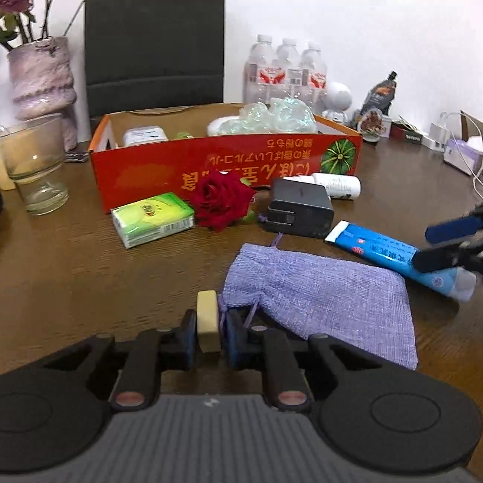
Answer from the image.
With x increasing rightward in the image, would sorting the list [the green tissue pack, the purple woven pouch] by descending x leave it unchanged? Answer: no
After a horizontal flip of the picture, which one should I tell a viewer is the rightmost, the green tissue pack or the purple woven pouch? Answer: the green tissue pack
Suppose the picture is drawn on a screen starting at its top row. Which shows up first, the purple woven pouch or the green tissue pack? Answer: the green tissue pack
